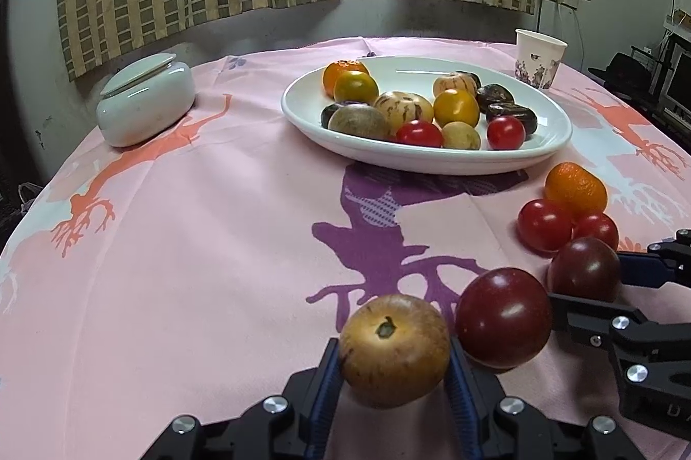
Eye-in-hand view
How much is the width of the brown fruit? Around 3.8 cm
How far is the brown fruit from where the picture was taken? Around 9.9 cm
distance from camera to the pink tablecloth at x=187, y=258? Around 15.3 cm
